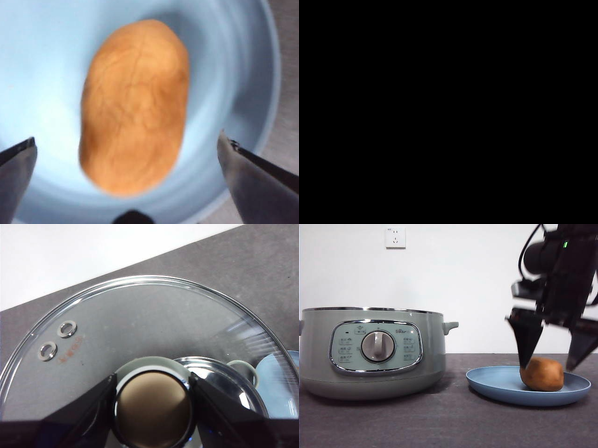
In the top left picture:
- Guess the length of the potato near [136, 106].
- Around 8.2 centimetres
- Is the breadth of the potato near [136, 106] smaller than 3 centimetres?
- No
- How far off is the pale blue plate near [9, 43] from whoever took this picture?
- Around 16.2 centimetres
